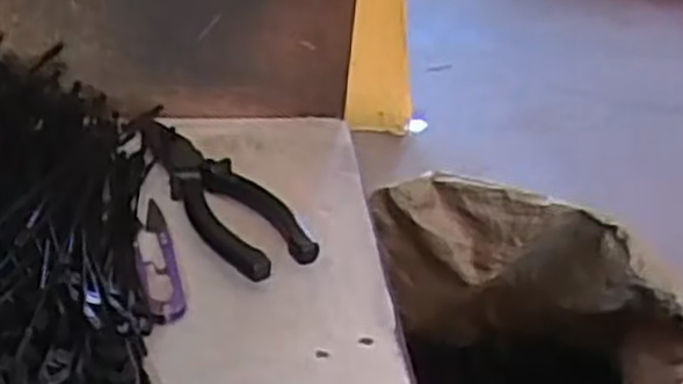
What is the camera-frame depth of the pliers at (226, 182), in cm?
52.2
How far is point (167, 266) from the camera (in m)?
0.475
